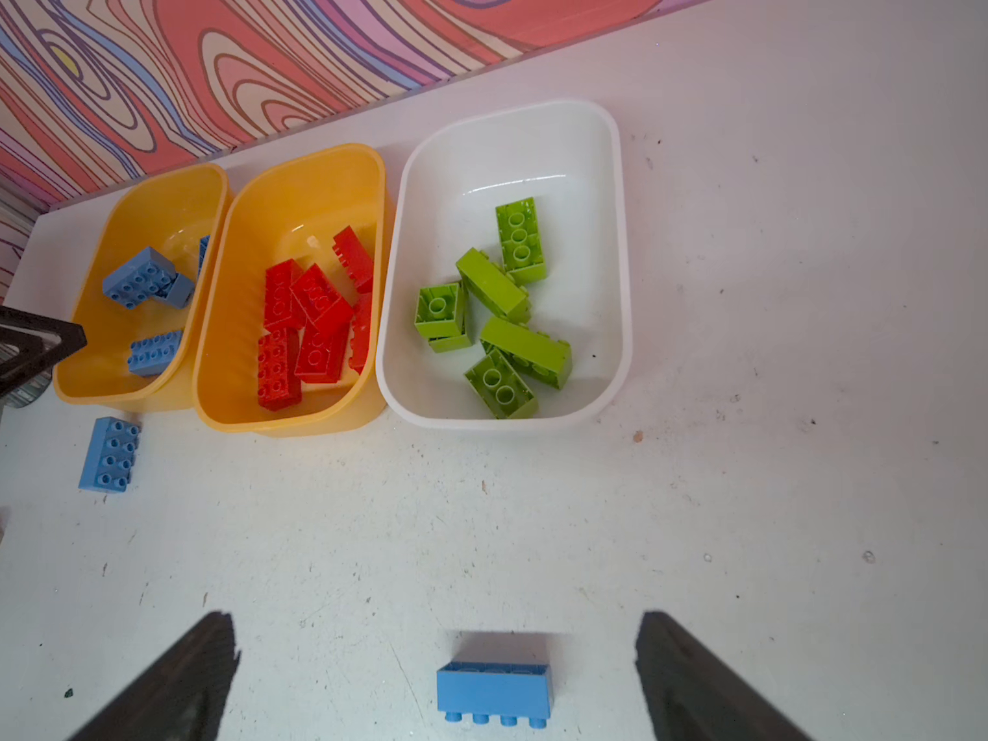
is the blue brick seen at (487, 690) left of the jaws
No.

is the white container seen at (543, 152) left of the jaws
No.

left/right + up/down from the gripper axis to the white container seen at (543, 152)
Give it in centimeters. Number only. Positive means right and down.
9.9, -8.6

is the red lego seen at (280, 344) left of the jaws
Yes.

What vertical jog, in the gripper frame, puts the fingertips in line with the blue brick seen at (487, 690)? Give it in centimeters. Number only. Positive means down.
16.8

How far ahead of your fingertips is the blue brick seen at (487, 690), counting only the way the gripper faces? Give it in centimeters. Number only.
8.6

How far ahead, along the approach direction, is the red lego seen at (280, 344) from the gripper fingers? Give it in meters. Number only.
0.308

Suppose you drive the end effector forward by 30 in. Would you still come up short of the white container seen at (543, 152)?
No.

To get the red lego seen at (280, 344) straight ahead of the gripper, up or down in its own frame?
down

